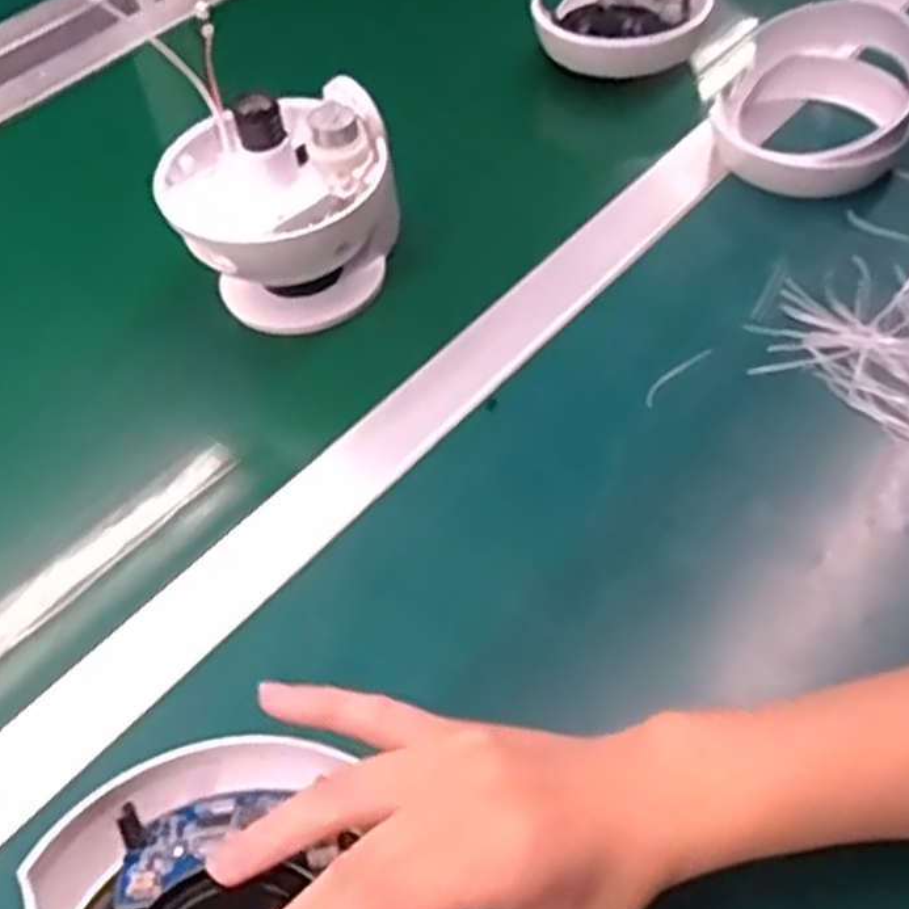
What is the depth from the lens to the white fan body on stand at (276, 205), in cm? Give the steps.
Edges: (267, 94), (267, 334)
Actual span across the view ≈ 13.0 cm
Apparent span = 334 - 94 = 240 px
Focal length ≈ 1020 px
Distance from the camera = focal length × actual span / apparent span = 1020 × 13.0 / 240 = 55.2 cm
